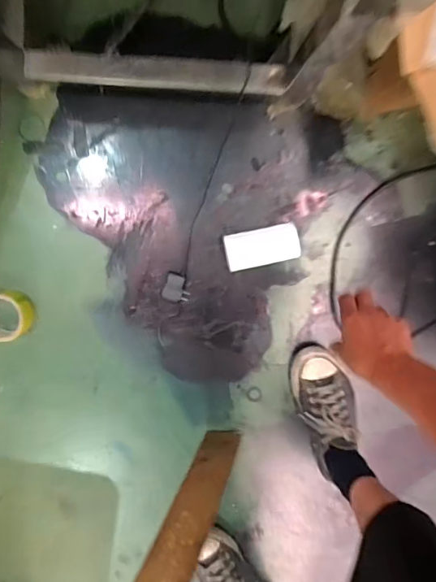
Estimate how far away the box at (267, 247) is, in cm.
85.2
